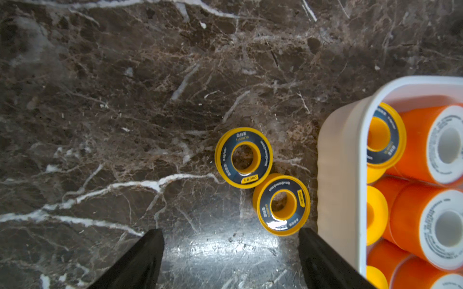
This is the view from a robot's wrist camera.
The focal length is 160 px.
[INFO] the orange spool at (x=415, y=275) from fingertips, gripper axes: Right by 185 millimeters, down by 94 millimeters, forward by 26 millimeters
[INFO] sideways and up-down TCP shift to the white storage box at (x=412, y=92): Right by 165 millimeters, up by 61 millimeters
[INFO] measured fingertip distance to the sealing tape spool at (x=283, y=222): 89 millimeters
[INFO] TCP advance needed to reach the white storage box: 87 millimeters
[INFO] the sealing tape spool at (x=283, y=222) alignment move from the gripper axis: Right by 54 millimeters, down by 50 millimeters
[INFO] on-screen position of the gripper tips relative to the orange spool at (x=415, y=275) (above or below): Above
